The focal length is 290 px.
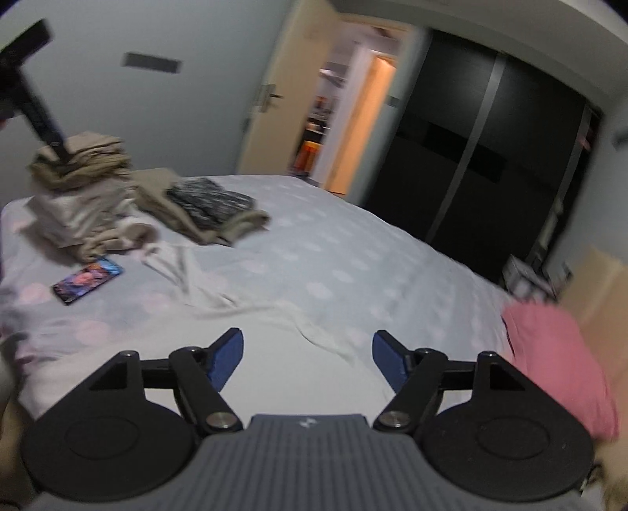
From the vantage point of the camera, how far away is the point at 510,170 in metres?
1.953

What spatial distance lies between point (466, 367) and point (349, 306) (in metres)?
0.689

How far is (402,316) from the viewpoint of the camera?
811 mm

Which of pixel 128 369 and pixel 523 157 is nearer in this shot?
pixel 128 369

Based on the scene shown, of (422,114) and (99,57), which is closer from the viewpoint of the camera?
(99,57)

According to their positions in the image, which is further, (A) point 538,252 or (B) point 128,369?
(A) point 538,252

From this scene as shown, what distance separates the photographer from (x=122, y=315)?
1.502 feet

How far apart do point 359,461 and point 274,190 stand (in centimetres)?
149.0

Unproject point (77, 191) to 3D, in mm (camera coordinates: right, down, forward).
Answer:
(-485, -146, 460)

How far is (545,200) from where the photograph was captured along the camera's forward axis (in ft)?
6.018

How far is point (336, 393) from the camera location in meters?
0.484

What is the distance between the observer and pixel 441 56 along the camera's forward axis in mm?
2001

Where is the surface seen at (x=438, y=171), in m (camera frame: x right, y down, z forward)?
(1.121, -0.784, 2.304)

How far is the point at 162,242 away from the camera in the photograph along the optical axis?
0.705 metres

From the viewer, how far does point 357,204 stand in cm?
273.0

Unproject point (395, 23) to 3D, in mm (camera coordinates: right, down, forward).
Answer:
(842, -2329, 2092)

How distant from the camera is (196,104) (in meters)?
1.848

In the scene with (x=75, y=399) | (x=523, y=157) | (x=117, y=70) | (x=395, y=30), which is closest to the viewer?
(x=75, y=399)

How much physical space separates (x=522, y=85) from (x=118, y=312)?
2.975 meters

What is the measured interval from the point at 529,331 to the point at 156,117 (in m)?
2.363

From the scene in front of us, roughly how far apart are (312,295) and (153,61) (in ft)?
5.966

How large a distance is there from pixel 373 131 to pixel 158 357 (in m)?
2.619

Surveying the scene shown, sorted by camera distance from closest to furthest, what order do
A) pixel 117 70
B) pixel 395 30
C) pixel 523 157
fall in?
pixel 117 70 → pixel 523 157 → pixel 395 30
